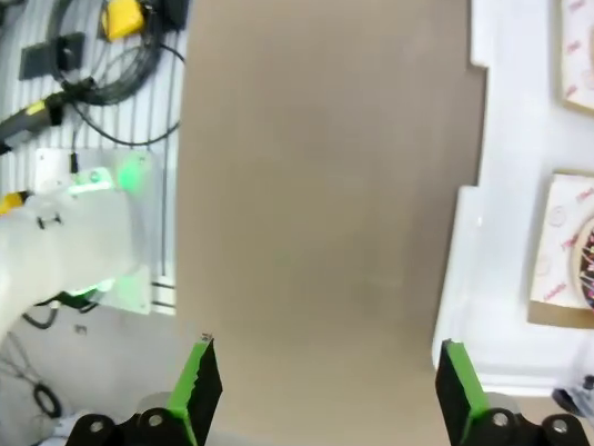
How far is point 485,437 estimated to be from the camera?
0.081 m

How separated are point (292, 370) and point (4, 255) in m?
0.316

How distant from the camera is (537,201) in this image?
1.002 ft

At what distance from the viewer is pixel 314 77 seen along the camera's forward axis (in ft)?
1.107

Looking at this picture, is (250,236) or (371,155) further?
(250,236)

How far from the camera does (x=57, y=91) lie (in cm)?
55.1

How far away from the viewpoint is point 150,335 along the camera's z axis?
149.5cm

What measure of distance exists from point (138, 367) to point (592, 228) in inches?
66.31

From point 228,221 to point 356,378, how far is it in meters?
0.198

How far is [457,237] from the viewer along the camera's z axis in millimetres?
306

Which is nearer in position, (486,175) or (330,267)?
(486,175)

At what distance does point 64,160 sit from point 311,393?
1.614 feet

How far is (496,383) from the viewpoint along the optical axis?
13.06 inches

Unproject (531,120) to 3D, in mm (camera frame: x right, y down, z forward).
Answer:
(198, -89, 296)

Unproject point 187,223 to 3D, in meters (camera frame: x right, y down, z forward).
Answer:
(-0.108, -0.001, 0.386)

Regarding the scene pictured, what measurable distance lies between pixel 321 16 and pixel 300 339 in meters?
0.302

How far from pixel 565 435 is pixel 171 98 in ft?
1.833

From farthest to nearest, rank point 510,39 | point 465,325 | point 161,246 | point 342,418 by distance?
point 161,246, point 342,418, point 465,325, point 510,39

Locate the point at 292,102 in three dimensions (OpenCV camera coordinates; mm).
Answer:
(-4, -106, 345)

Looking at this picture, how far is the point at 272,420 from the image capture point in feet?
1.333

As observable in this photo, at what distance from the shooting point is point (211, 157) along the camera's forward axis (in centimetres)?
36.9

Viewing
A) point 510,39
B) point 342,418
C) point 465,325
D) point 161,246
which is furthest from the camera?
point 161,246

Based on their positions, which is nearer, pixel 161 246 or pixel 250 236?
pixel 250 236
